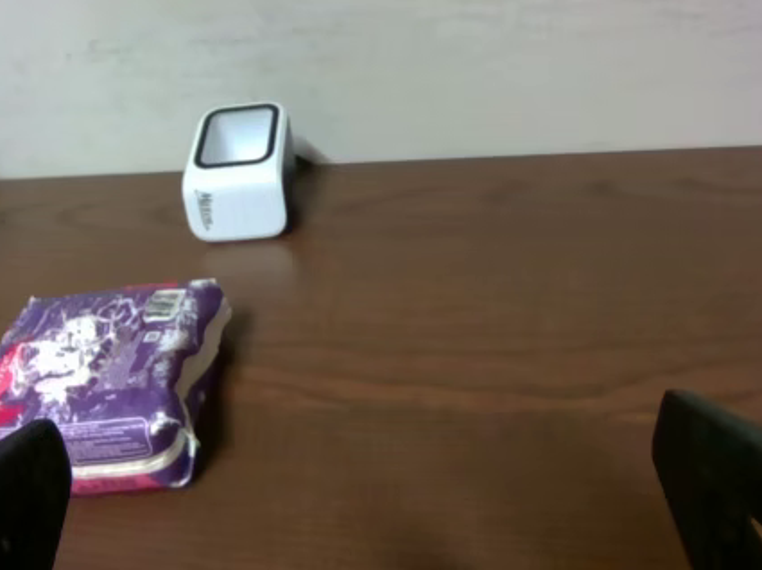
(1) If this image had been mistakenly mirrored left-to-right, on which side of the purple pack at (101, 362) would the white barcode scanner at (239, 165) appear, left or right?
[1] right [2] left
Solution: 2
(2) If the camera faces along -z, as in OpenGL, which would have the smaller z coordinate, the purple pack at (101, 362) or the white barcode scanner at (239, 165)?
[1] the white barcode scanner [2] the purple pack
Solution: 1
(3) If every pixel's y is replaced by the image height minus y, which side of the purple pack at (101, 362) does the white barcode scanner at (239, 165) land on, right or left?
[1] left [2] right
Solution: 2
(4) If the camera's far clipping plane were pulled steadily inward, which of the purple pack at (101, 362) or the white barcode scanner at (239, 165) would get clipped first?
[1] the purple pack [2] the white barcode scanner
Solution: 2
